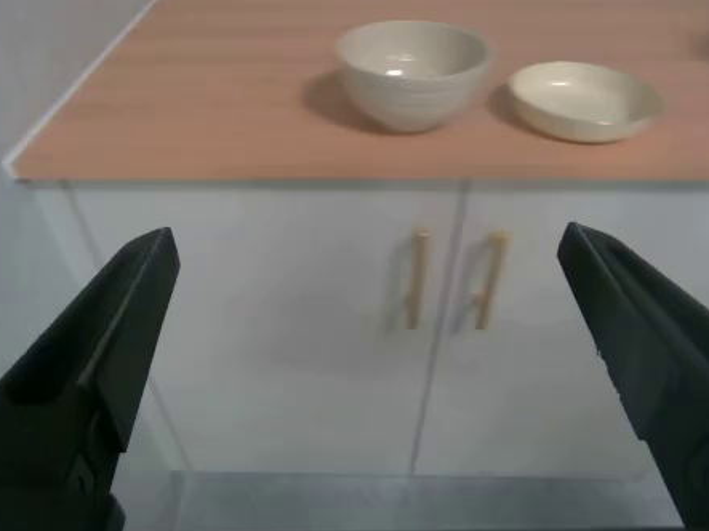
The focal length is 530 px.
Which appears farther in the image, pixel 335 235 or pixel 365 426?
pixel 365 426

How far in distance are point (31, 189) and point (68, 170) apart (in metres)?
0.04

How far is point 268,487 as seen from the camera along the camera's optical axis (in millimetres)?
975

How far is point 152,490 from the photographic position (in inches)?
31.78

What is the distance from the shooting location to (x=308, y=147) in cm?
46.7

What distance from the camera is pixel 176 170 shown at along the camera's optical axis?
0.45 metres

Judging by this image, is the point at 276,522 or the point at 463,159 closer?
the point at 463,159

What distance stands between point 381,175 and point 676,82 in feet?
1.22

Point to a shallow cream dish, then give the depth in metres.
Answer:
(584, 101), 0.531 metres

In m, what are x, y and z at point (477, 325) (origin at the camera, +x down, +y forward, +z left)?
(0.071, 0.626, -0.144)

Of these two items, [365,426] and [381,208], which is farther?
[365,426]

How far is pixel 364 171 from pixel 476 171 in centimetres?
9.7

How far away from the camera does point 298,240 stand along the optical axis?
1.721 feet

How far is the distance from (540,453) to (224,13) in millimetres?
855

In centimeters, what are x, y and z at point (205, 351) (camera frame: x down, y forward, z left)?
(10.9, 66.3, 19.1)

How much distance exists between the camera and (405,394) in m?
0.76

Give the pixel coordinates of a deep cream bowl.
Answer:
(413, 72)

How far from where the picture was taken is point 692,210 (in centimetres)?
51.1

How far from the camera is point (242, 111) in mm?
502
